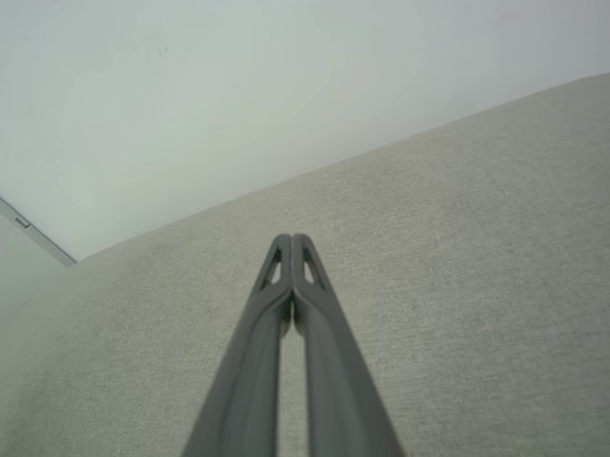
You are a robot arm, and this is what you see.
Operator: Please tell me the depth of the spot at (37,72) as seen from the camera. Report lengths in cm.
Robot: 57.4 cm.
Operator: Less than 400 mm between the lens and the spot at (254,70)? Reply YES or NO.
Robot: NO.
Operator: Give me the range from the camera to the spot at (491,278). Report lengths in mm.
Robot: 223 mm.
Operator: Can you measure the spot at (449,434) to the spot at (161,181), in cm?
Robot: 72.0 cm.
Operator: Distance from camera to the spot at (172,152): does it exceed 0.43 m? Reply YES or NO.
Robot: YES.
